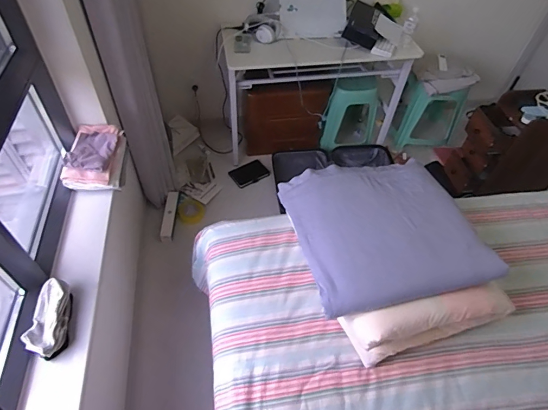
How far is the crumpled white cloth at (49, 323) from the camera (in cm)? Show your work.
Endpoints: (65, 282), (35, 354)
Real size ≈ 22.7 cm
Apparent size = √((65 - 35)² + (354 - 282)²) = 78 px
Focal length ≈ 370 px
Depth = focal length × real size / apparent size = 370 × 22.7 / 78 = 107.7 cm
